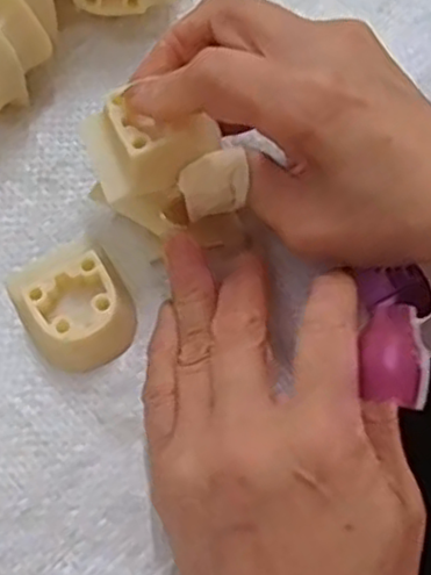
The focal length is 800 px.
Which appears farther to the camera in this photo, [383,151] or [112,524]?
[112,524]

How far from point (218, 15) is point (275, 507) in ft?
0.52

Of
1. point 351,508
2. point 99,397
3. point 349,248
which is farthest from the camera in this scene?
point 99,397

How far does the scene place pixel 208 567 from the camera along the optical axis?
240 millimetres

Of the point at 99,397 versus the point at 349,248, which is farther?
the point at 99,397

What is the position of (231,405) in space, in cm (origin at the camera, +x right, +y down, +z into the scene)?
(0.5, 3.6, 24.4)

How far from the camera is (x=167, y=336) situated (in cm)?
27.9

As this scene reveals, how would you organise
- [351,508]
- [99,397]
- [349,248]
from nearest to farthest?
1. [351,508]
2. [349,248]
3. [99,397]

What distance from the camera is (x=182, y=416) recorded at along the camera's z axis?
10.17 inches

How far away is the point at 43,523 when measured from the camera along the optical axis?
0.27m

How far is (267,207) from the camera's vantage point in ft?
0.87

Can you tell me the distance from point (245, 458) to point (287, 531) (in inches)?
0.91

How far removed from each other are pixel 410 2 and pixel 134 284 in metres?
0.17

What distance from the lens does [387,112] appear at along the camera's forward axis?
0.793ft

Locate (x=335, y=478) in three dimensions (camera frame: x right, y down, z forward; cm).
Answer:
(3.3, 5.3, 22.6)

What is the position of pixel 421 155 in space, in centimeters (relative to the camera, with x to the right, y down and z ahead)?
(6.3, -4.1, 24.4)

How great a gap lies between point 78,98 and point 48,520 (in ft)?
0.54

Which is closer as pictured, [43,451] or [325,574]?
[325,574]

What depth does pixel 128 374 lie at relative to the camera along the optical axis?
0.29 m

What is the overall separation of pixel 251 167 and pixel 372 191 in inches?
1.72

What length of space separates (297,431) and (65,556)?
3.92 inches

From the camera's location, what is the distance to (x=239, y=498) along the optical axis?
0.23 metres

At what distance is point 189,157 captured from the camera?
269 millimetres
